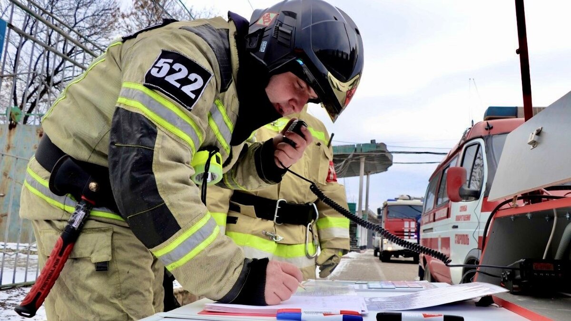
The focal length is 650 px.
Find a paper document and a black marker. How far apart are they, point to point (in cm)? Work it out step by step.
Paper document: at (296, 304), depth ≈ 126.3 cm
Black marker: at (416, 316), depth ≈ 112.5 cm
Gap across the image ≈ 20.7 cm
Depth gap = 126.3 − 112.5 = 13.8 cm
Total distance = √(gap across the image² + depth gap²) = √(20.7² + 13.8²) = 24.9 cm
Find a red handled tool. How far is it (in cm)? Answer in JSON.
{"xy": [56, 260], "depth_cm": 131.0}
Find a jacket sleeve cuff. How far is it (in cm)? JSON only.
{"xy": [249, 284], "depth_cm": 123.0}
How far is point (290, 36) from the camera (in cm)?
151.4
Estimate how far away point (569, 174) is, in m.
1.180
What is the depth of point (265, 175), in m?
1.851
